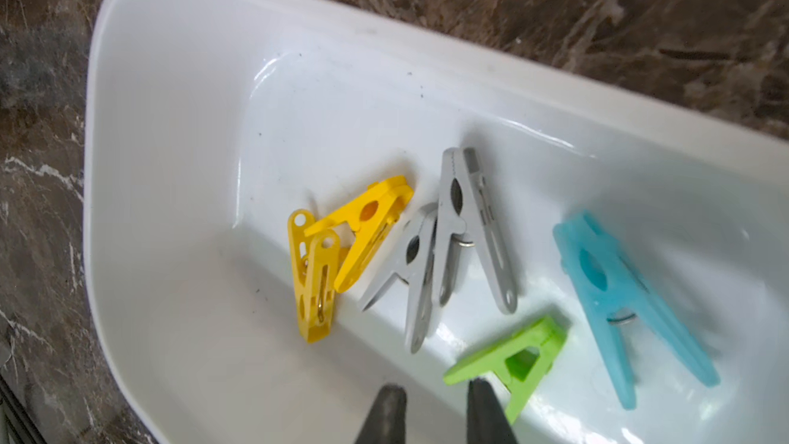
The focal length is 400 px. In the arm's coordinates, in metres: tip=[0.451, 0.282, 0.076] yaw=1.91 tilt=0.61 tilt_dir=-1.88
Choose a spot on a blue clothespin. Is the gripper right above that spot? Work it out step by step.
Blue clothespin: at (615, 295)
Spot straight below the gripper: (510, 316)
Error right in the image: about 0.034 m
Error up in the image: about 0.017 m
Image right, in the arm's axes = (cos(yaw), sin(yaw)) = (cos(1.91), sin(1.91)) = (-0.333, 0.943)
Image up, in the arm's axes = (-sin(yaw), cos(yaw)) = (-0.943, -0.333)
Move = error right * image right + error up * image up = 0.034 * (-0.333, 0.943) + 0.017 * (-0.943, -0.333) = (-0.027, 0.026) m
Goal = tip + move = (0.451, 0.282) + (-0.027, 0.026) = (0.424, 0.308) m
Distance to move = sqrt((-0.027)^2 + 0.026^2) = 0.037 m
Lined up (within 0.02 m)? 0.037 >= 0.02, so no
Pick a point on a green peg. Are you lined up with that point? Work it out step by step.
Green peg: at (520, 359)
Spot straight below the gripper: (510, 316)
Error right in the image: about 0.004 m
Error up in the image: about -0.013 m
Image right, in the arm's axes = (cos(yaw), sin(yaw)) = (cos(1.91), sin(1.91)) = (-0.333, 0.943)
Image up, in the arm's axes = (-sin(yaw), cos(yaw)) = (-0.943, -0.333)
Move = error right * image right + error up * image up = 0.004 * (-0.333, 0.943) + (-0.013) * (-0.943, -0.333) = (0.011, 0.008) m
Goal = tip + move = (0.451, 0.282) + (0.011, 0.008) = (0.462, 0.290) m
Distance to move = sqrt(0.011^2 + 0.008^2) = 0.014 m
Lined up (within 0.02 m)? 0.014 < 0.02, so yes
